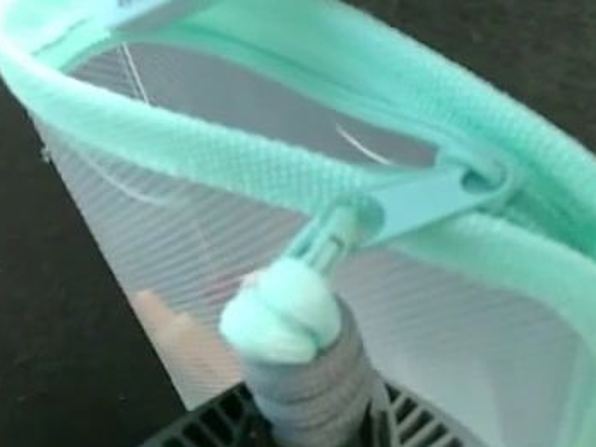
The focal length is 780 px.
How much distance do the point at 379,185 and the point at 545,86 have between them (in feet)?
0.598

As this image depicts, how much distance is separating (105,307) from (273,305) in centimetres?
21.6

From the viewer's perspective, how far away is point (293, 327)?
10.5 cm

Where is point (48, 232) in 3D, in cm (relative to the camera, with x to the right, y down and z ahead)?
(-9.9, 0.4, 32.0)

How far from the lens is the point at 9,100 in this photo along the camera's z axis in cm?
33.6

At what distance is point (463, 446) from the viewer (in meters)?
0.106

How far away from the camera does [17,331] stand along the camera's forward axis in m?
0.315

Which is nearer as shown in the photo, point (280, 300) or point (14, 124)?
point (280, 300)

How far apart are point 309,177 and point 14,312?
234 millimetres

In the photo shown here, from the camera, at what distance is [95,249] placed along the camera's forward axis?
12.33 inches

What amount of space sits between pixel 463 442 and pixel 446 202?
0.115 feet

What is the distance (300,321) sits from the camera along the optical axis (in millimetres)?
104

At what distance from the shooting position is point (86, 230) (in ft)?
1.035

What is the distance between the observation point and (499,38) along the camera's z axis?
0.285 metres

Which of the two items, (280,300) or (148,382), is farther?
(148,382)

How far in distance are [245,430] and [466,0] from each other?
221 mm

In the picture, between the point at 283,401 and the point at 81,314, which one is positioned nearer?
the point at 283,401

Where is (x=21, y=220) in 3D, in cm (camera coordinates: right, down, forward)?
(-11.1, -0.1, 32.4)

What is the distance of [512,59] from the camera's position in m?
0.282

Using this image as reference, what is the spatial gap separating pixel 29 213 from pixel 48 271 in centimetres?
2.6

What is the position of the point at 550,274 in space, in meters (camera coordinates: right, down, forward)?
(0.039, 0.008, 0.118)
